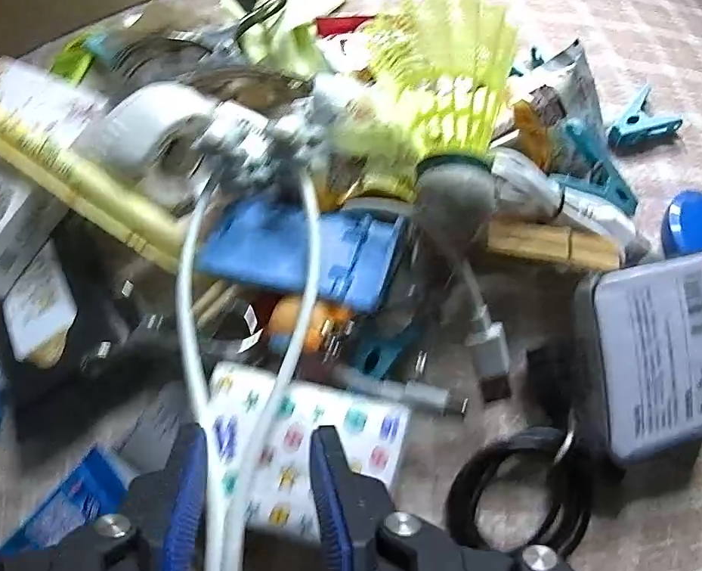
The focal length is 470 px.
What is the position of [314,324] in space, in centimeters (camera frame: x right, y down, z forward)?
(-1.3, 1.4, 16.2)

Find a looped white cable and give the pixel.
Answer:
[312, 246]

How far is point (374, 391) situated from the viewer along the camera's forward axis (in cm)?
16.4

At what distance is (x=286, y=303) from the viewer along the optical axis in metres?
0.168

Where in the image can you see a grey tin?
(664, 357)

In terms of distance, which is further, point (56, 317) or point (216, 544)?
point (56, 317)

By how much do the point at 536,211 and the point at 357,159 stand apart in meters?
0.072

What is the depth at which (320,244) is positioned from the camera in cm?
16.9

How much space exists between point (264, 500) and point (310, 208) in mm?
106

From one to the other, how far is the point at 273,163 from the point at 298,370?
80 millimetres

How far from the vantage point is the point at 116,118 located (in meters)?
0.183

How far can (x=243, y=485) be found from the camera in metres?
0.141

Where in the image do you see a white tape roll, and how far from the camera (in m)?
[158, 126], 0.180 m

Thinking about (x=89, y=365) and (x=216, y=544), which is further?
(x=89, y=365)

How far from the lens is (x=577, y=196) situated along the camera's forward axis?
0.552 ft

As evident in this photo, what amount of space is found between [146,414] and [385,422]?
0.103 meters

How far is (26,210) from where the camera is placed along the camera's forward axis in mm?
187

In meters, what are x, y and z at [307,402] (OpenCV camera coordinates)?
(-0.014, 0.039, 0.152)

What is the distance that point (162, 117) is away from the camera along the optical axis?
18.1cm

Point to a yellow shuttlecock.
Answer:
[445, 77]

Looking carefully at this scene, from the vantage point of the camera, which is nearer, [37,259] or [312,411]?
[312,411]
